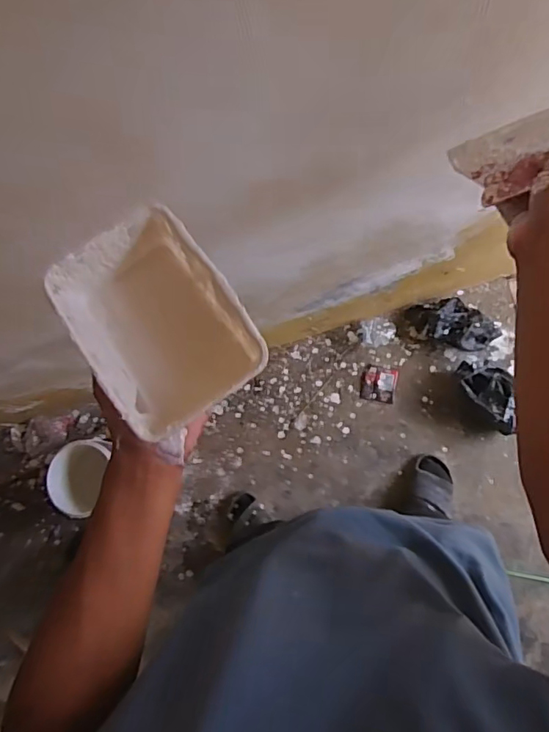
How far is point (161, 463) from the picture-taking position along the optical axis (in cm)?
44.1

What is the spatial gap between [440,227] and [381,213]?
6.81 inches

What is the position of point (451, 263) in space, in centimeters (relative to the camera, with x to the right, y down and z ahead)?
(38.5, -22.3, 113.4)

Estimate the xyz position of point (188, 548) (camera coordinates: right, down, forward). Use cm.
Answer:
(-22.2, 46.9, 133.9)

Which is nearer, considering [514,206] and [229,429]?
[514,206]

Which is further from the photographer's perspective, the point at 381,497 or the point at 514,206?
the point at 381,497

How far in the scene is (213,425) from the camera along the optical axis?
4.621 ft

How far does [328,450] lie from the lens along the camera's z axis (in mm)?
1374

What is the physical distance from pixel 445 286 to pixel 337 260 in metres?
0.576

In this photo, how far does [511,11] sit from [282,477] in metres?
1.119

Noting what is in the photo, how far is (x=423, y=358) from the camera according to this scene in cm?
138.2

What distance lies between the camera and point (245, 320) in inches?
16.29

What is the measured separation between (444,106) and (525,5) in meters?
0.126

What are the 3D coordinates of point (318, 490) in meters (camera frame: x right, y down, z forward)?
(0.113, 0.323, 1.353)

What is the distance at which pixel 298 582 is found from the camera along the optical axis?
0.412 m

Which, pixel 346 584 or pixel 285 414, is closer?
pixel 346 584

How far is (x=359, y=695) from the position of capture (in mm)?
275

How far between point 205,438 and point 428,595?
1027mm

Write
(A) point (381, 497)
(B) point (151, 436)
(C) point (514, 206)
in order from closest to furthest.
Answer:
(B) point (151, 436) → (C) point (514, 206) → (A) point (381, 497)

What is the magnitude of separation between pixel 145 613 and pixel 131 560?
0.045m

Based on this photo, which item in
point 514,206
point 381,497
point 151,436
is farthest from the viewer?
point 381,497

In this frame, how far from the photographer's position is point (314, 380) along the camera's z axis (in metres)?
1.412

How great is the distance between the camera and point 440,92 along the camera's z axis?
0.524m
